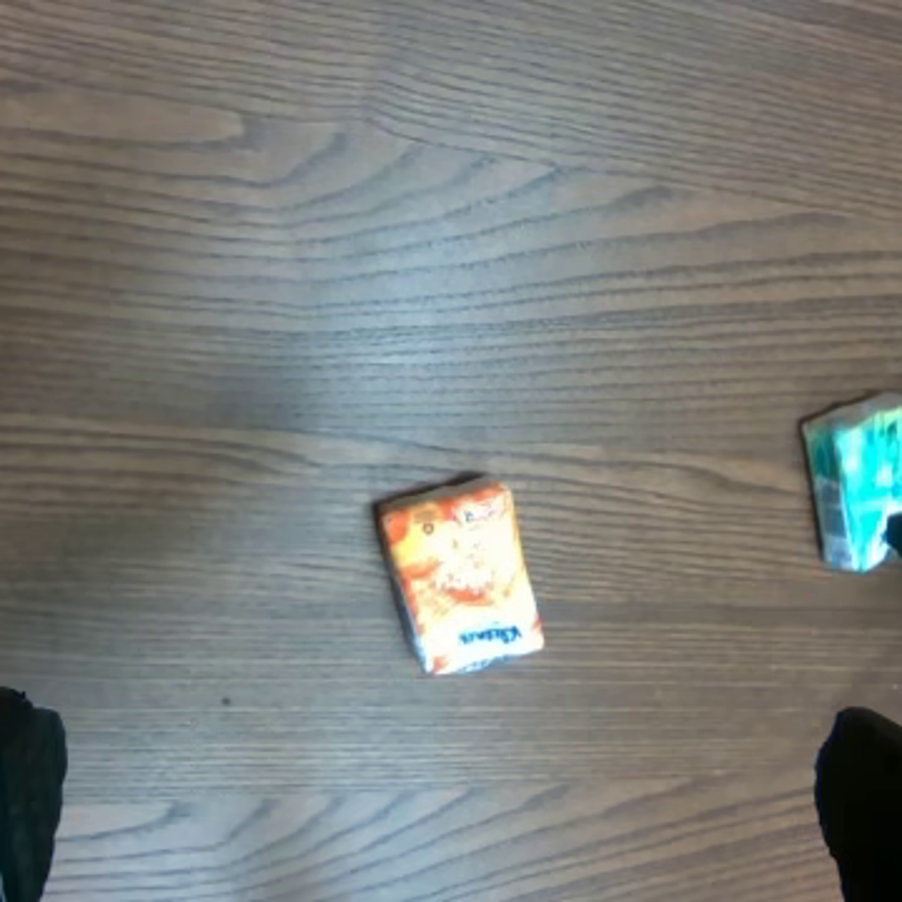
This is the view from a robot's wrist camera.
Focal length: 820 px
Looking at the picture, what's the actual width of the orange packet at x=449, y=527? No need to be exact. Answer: 5 centimetres
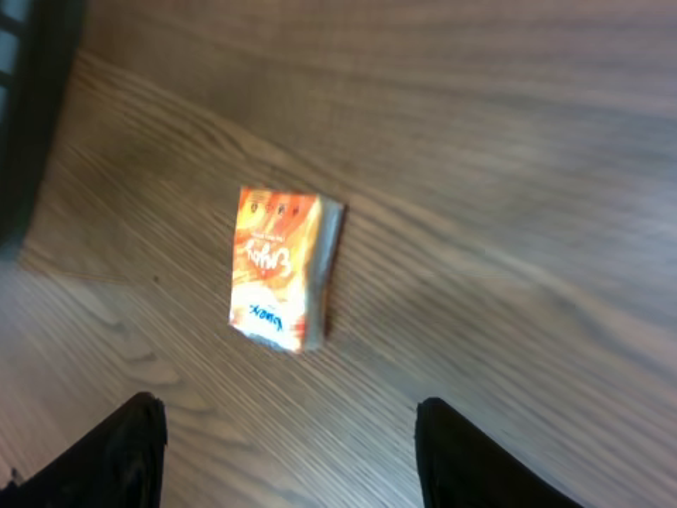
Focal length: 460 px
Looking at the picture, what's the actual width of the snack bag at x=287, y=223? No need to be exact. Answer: 5 centimetres
